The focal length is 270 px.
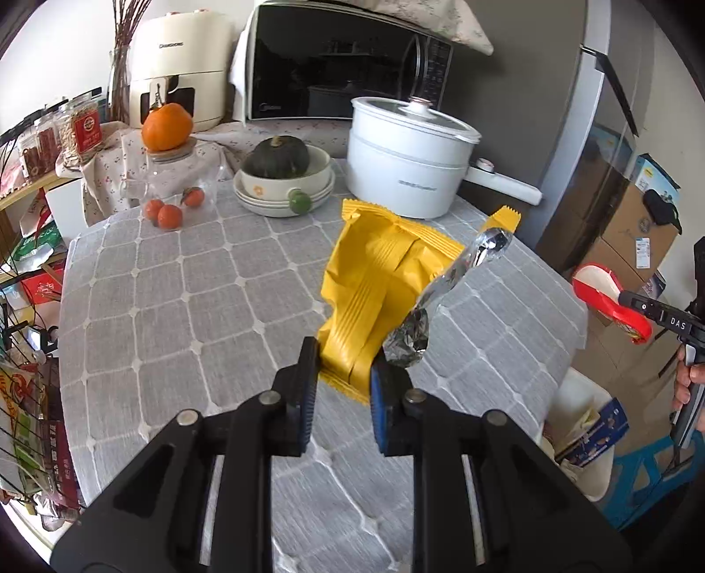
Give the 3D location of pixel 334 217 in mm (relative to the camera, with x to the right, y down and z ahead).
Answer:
(-11, -99, 437)

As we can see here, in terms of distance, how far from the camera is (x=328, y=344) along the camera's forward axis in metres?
0.099

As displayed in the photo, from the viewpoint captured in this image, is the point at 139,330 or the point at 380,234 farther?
the point at 139,330

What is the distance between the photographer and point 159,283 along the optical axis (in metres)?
0.284

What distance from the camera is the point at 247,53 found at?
1.110 feet

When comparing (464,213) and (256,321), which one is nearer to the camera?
(256,321)

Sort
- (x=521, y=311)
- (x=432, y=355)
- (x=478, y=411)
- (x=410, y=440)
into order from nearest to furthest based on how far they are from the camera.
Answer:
(x=410, y=440) < (x=478, y=411) < (x=432, y=355) < (x=521, y=311)

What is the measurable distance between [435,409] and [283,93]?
53.9 centimetres

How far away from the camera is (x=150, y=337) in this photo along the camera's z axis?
0.754ft

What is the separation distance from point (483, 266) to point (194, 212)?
48.8 centimetres

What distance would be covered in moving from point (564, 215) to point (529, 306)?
0.412m

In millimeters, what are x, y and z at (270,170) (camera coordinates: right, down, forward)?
(-106, -161, 375)

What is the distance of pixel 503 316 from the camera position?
0.328 m

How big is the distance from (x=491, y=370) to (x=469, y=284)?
0.141 meters

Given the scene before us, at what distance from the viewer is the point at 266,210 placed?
1.286 feet

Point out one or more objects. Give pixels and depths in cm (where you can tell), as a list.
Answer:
- microwave (344,62): 41.0 cm
- grey checked tablecloth (176,300): 27.3 cm
- white electric pot (406,154): 36.8 cm
- crumpled yellow snack wrapper (379,282): 11.1 cm
- dark squash (280,157): 37.4 cm
- air fryer (181,66)

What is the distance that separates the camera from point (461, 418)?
0.068 metres

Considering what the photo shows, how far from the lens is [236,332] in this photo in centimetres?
26.1
